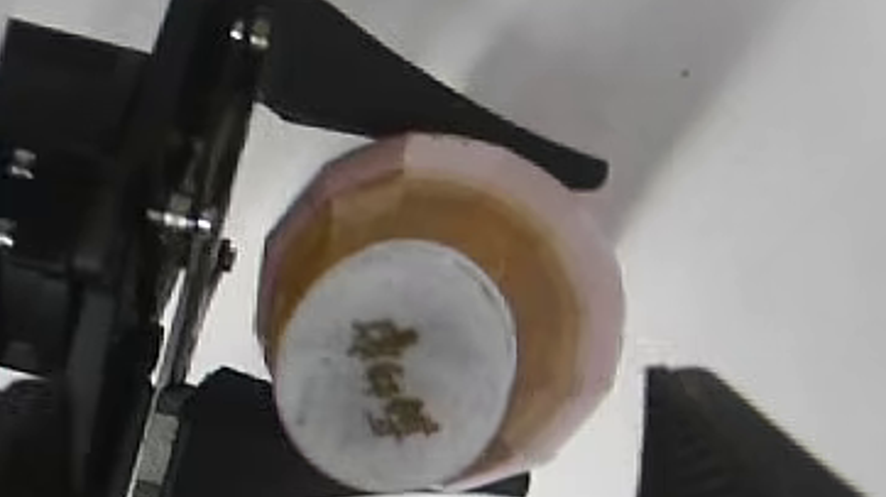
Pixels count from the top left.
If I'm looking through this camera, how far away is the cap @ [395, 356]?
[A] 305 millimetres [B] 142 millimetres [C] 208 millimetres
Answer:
B
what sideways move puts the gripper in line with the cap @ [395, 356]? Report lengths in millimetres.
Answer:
5 millimetres right.
